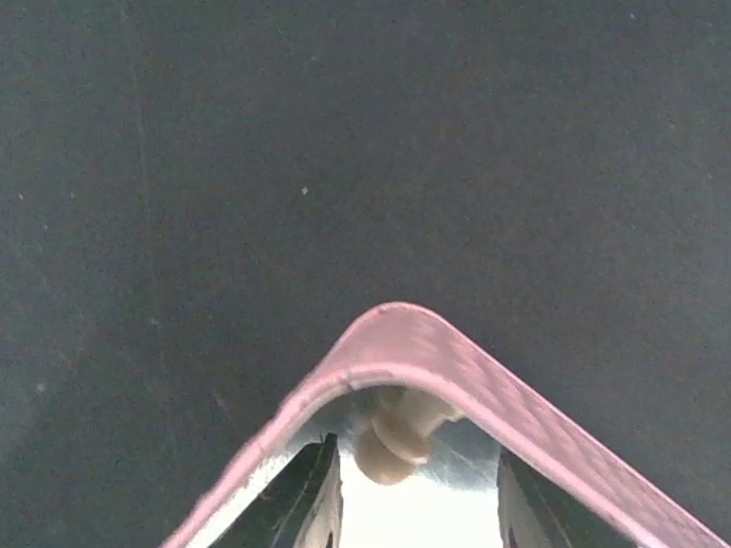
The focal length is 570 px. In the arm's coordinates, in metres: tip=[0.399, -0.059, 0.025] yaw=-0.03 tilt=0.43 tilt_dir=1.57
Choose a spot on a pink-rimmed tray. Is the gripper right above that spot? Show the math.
Pink-rimmed tray: pixel (401, 343)
Going straight down, the gripper lands at: (420, 451)
Gap right in the picture ~ -0.004 m
Gap up in the picture ~ 0.021 m
Picture right, in the arm's axes = (cos(yaw), sin(yaw)) = (cos(-0.03), sin(-0.03)) = (1.000, -0.030)
Picture up, in the arm's axes = (-sin(yaw), cos(yaw)) = (0.030, 1.000)
Move = gap right * picture right + gap up * picture up = -0.004 * (1.000, -0.030) + 0.021 * (0.030, 1.000) = (-0.003, 0.021) m
Target = tip + move = (0.399, -0.059) + (-0.003, 0.021) = (0.396, -0.038) m
Length of the move = sqrt((-0.003)**2 + 0.021**2) = 0.021 m
Lined up (within 0.02 m)? 0.021 >= 0.02, so no
